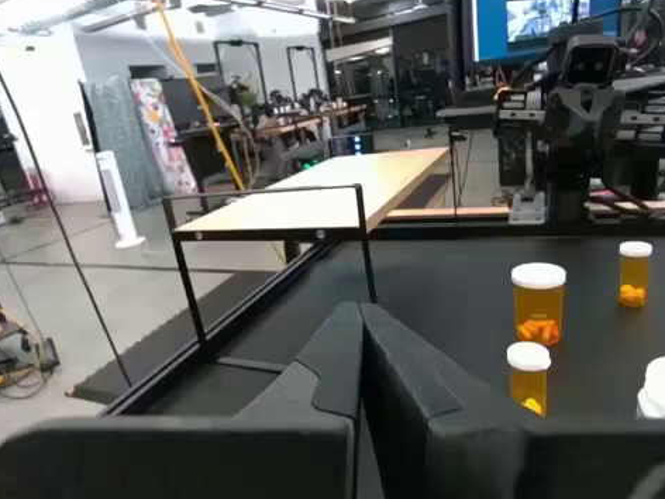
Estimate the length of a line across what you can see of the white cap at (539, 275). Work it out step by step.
True size: about 4.6 cm
Edge pixels: (512, 275), (565, 275)
Size in the image = 565 - 512 = 53 px
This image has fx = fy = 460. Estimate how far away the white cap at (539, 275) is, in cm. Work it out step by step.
Depth = focal length * true size / size in the image = 460 * 4.6 / 53 = 39.9 cm
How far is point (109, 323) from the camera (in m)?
2.810
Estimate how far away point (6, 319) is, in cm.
265.2
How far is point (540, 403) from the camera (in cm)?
31.9
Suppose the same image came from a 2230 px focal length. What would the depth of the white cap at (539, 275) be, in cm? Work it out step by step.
Depth = focal length * true size / size in the image = 2230 * 4.6 / 53 = 193.5 cm
